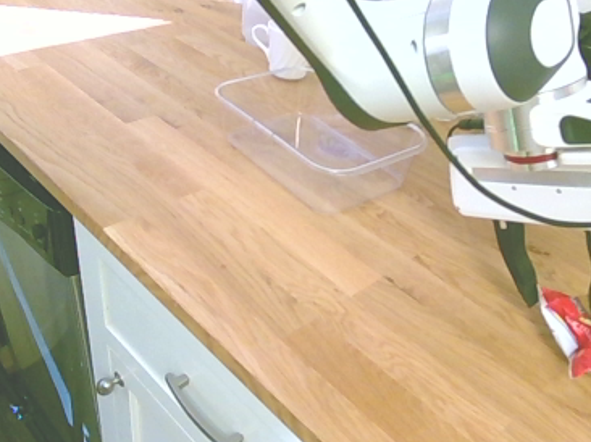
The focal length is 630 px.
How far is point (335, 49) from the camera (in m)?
0.463
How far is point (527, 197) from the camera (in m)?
0.559
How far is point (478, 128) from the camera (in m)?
0.587
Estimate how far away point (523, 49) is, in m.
0.404
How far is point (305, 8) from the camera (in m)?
0.428
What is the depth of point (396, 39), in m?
0.446
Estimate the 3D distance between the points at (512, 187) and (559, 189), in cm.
4.7
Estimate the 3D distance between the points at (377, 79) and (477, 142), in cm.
16.4
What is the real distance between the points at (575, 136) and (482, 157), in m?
0.109
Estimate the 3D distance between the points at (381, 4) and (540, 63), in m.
0.130
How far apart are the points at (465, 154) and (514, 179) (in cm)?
5.4
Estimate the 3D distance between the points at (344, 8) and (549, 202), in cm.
24.5
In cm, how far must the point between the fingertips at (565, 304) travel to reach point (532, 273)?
4.3
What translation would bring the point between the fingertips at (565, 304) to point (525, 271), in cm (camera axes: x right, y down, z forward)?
-3.1, -3.0, 1.9
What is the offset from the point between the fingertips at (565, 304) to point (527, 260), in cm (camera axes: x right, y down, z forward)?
-3.0, -4.1, 1.8
